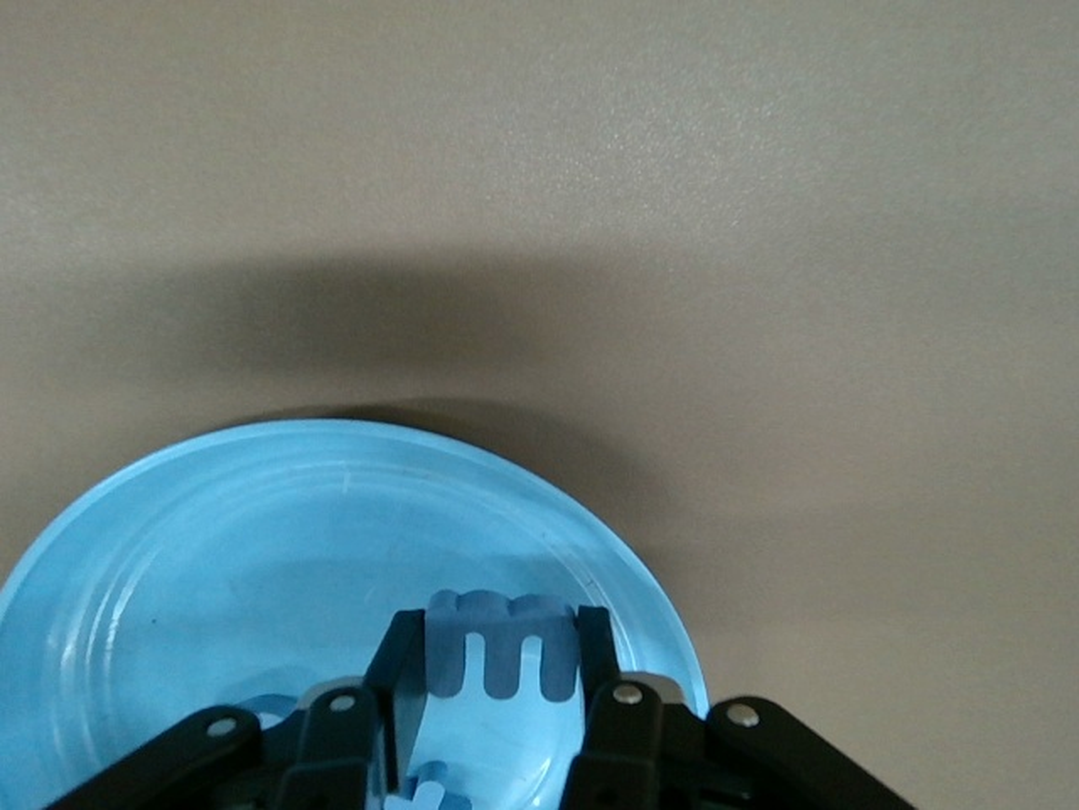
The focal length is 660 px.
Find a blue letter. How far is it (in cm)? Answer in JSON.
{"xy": [498, 645], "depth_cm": 14.8}
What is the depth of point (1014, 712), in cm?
20.3
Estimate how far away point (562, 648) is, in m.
0.15
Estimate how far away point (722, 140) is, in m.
0.16
